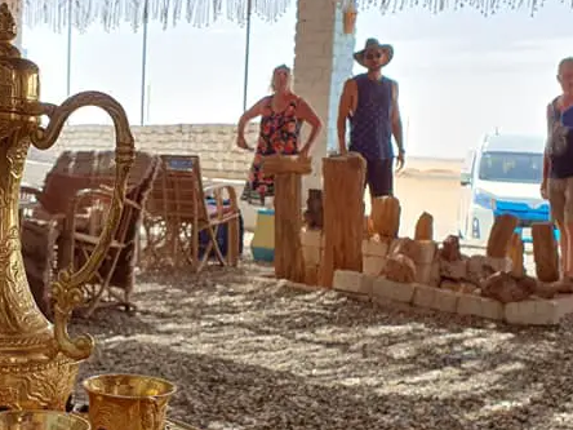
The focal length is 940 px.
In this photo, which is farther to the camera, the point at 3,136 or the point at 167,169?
the point at 167,169

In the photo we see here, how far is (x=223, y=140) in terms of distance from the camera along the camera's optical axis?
39.1 feet

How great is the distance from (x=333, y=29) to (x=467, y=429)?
5.91m

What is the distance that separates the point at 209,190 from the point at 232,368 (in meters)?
3.57

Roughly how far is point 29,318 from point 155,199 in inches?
228

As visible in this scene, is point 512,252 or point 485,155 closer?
point 512,252

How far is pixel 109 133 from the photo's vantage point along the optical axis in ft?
51.9

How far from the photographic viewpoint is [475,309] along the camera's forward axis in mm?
5291

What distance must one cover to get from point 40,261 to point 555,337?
259cm

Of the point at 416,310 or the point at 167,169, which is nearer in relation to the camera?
the point at 416,310

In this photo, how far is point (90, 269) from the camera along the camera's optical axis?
916 mm

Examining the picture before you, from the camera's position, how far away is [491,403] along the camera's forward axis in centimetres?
344

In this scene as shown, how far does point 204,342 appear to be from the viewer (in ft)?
13.9

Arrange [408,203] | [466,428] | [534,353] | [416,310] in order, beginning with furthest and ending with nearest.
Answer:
1. [408,203]
2. [416,310]
3. [534,353]
4. [466,428]

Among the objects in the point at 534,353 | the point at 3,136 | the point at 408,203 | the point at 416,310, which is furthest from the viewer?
the point at 408,203

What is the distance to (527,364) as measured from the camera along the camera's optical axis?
4.15m

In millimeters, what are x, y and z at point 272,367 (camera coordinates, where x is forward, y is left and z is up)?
(3829, 57, -627)

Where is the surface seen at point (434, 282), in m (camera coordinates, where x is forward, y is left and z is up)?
(5.70, -0.88, -0.41)

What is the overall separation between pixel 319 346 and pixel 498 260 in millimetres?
1958

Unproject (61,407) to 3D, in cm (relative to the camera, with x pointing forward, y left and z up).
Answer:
(95, 23, -20)

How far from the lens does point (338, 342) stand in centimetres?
444

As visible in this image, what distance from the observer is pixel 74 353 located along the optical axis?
2.94 ft

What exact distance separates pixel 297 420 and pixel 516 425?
0.74 meters
